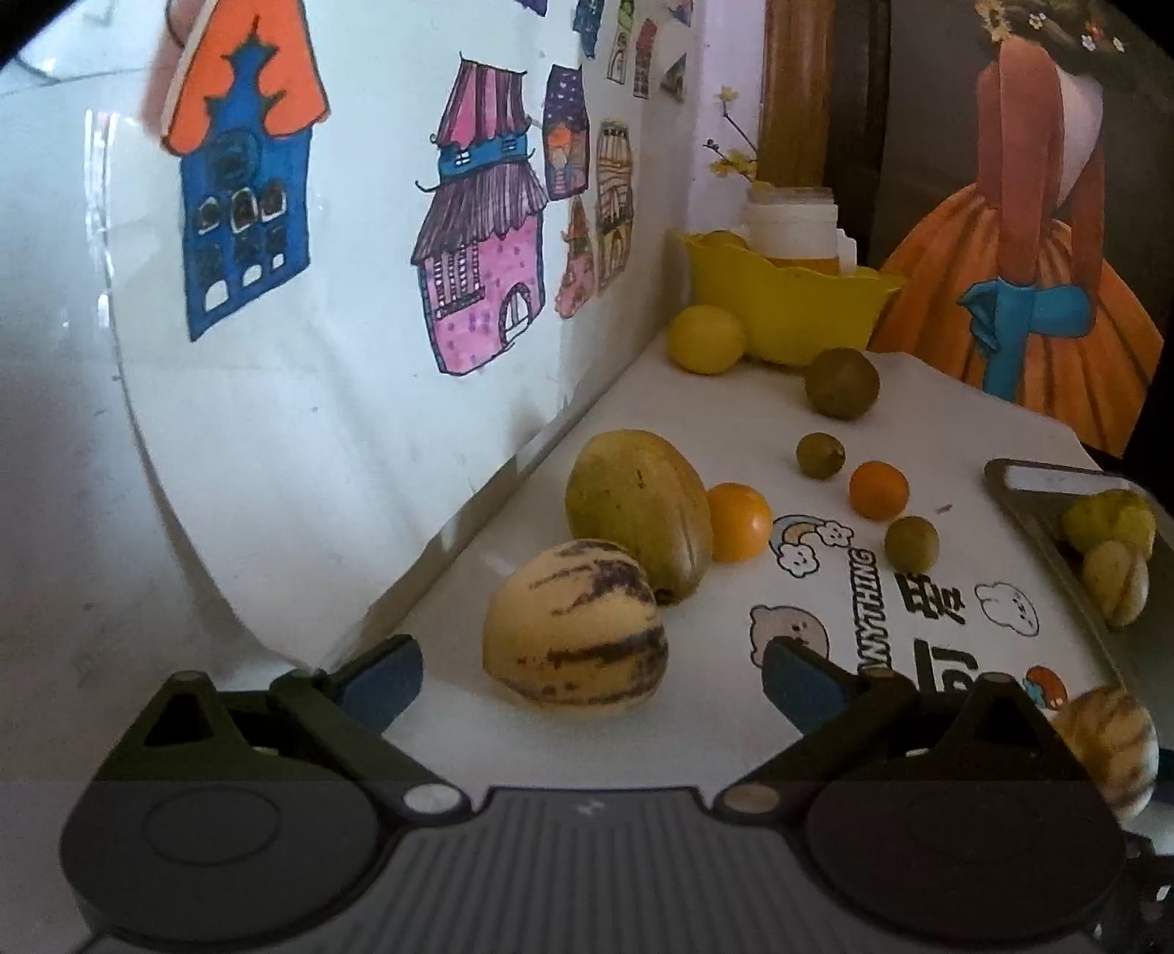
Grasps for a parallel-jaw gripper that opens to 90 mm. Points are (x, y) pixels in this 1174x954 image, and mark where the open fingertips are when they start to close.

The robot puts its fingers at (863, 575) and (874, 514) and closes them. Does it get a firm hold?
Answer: No

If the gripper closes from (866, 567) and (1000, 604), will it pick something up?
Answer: No

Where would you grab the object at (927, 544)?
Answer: [[851, 539], [959, 574]]

